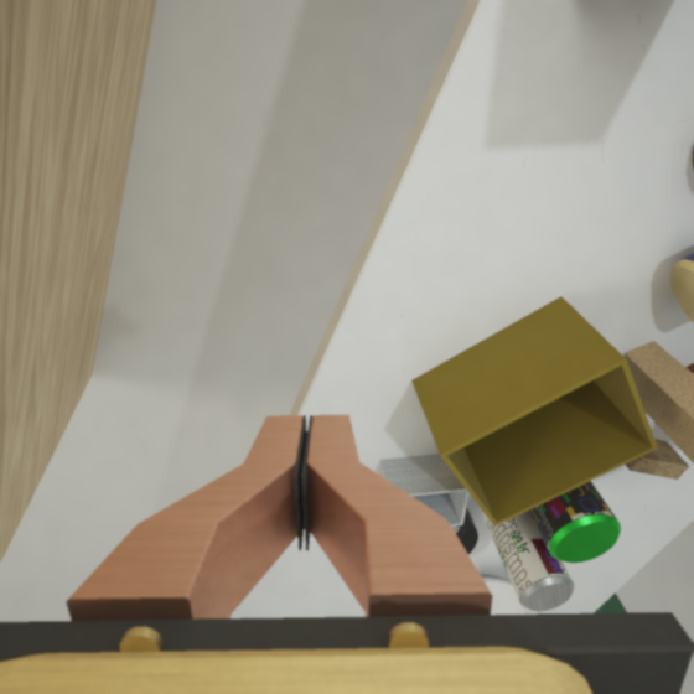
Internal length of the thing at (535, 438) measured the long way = 14.5 cm
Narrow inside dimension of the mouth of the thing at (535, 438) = 10.7 cm
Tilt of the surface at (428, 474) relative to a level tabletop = 90 degrees
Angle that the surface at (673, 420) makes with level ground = 90 degrees
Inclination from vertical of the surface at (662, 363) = 0 degrees
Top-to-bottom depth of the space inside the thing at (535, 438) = 9.4 cm
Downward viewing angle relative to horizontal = 56 degrees
